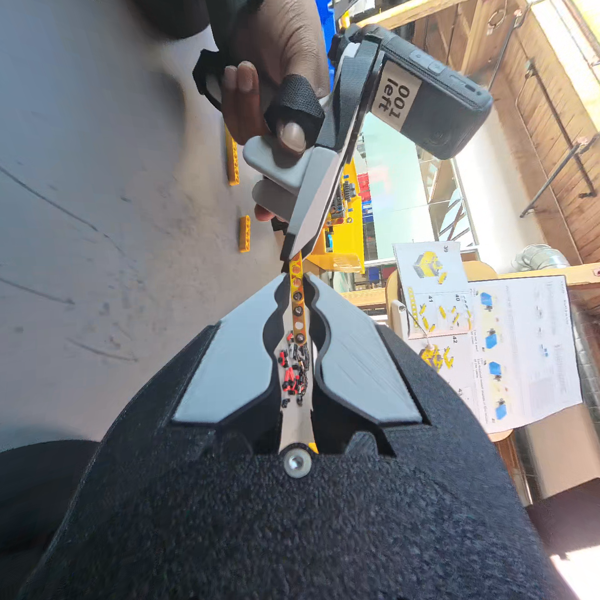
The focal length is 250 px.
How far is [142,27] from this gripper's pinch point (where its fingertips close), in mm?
190

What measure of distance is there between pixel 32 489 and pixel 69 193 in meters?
0.112

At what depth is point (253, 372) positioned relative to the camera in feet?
0.249

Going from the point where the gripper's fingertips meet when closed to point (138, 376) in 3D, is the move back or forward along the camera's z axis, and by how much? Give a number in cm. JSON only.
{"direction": "back", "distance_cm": 2.0}

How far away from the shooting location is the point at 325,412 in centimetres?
7.4

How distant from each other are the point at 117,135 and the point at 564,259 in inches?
150.74

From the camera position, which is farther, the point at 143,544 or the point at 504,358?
the point at 504,358

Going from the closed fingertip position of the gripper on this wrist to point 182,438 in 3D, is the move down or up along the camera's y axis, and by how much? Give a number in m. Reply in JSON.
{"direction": "down", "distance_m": 0.047}

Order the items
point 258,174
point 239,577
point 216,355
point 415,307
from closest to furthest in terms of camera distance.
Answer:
point 239,577, point 216,355, point 258,174, point 415,307

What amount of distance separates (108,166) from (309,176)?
0.342 feet

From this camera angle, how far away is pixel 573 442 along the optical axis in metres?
2.757

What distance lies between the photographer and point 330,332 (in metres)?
0.092

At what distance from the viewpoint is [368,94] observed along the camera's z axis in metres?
0.162

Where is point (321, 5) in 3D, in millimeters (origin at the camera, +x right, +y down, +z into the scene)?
(40, -563, 481)

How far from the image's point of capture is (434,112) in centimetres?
18.1

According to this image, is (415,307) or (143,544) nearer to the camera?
(143,544)

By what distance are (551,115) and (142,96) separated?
5.533 meters

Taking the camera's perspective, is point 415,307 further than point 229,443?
Yes

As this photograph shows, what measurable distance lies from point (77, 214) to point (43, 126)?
0.036 metres

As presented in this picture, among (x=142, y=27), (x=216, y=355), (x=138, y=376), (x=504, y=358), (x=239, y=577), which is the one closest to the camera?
(x=239, y=577)

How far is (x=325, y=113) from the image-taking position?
151 millimetres

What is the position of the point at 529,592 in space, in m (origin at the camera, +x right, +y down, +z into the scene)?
(0.034, 0.043, 0.037)

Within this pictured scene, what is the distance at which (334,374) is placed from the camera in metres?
0.076

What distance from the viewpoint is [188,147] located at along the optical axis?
193 mm

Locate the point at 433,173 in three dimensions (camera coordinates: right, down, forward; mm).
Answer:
(2441, -2315, 4611)

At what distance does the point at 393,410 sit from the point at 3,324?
0.131 m

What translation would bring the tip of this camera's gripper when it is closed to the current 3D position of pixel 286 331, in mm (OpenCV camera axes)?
(-19, 58, 197)
